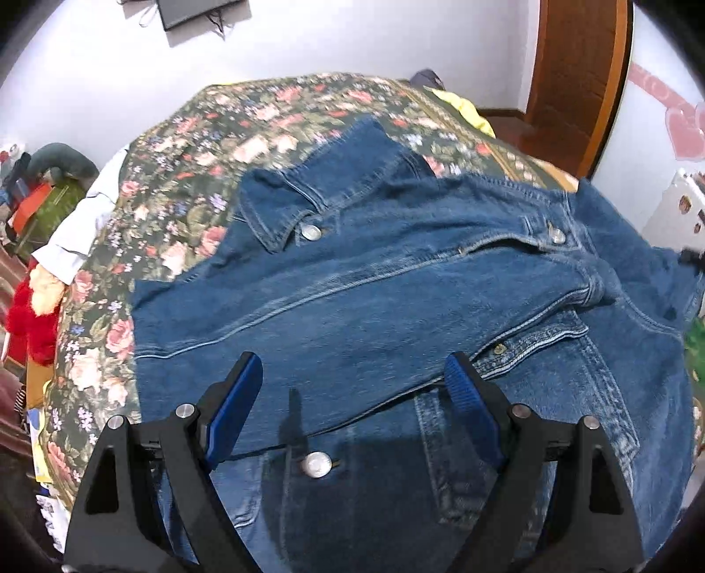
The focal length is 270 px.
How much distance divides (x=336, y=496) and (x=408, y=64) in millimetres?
1762

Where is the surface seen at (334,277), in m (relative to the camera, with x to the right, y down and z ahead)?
(-0.014, -0.005, 0.208)

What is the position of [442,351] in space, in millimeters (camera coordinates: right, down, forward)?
(53, 40, 150)

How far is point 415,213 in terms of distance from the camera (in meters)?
0.227

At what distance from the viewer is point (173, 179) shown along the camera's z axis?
0.338 meters

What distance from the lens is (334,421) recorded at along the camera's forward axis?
5.69 inches

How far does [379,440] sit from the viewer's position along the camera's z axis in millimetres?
131

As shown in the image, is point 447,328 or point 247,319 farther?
point 247,319

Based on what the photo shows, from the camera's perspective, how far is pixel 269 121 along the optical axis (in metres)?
0.487

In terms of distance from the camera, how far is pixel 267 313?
205 mm

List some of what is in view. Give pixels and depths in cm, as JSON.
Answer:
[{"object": "floral bedspread", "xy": [185, 176], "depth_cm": 33.8}, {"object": "blue denim jacket", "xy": [374, 291], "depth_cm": 19.2}, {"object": "metal button", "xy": [317, 463], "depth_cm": 12.9}]

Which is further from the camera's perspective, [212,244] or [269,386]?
[212,244]

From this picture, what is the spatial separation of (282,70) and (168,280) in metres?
1.297

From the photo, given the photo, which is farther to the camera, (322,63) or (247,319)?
(322,63)

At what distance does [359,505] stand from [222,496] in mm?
125

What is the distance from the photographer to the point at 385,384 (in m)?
0.152

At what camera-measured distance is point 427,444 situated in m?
0.118

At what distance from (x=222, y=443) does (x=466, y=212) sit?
0.237 meters
